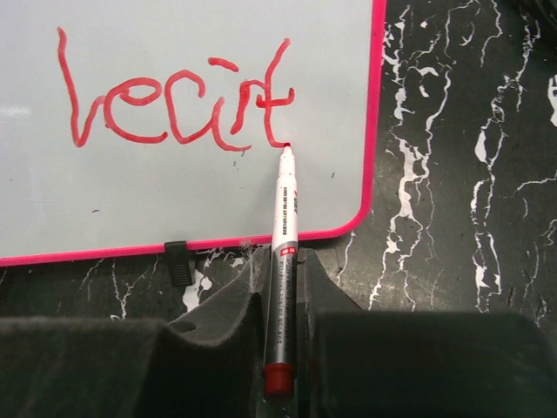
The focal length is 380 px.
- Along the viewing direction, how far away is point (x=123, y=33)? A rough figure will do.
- 0.17 meters
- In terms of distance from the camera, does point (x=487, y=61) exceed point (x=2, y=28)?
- Yes
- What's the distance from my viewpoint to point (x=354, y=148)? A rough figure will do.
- 0.21 meters
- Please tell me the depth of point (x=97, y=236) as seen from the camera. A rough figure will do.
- 0.24 meters
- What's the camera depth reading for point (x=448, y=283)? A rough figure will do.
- 0.25 meters
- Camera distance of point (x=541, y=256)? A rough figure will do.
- 0.26 meters
